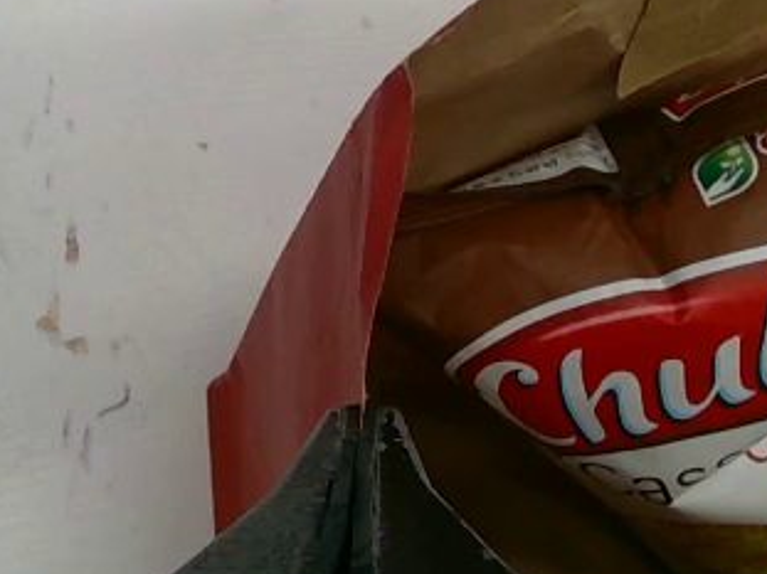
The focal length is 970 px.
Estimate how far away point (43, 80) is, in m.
0.400
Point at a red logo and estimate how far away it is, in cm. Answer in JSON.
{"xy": [718, 343], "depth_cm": 21.8}
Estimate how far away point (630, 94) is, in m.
0.230
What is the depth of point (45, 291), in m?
0.379
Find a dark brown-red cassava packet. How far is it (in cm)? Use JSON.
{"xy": [709, 294], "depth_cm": 21.7}
